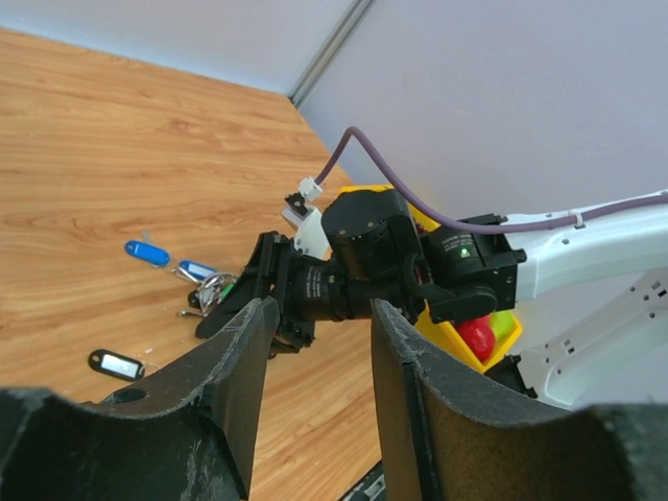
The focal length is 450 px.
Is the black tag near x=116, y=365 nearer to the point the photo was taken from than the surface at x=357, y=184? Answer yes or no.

Yes

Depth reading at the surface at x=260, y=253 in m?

About 0.438 m.

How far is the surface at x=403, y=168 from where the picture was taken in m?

The camera is 0.963 m from the surface at x=403, y=168.

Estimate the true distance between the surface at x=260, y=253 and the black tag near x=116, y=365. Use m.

About 0.162 m.

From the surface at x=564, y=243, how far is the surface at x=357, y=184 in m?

Approximately 0.701 m.

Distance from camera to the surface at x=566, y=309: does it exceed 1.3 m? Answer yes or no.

No

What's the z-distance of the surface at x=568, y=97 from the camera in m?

Its depth is about 0.775 m.

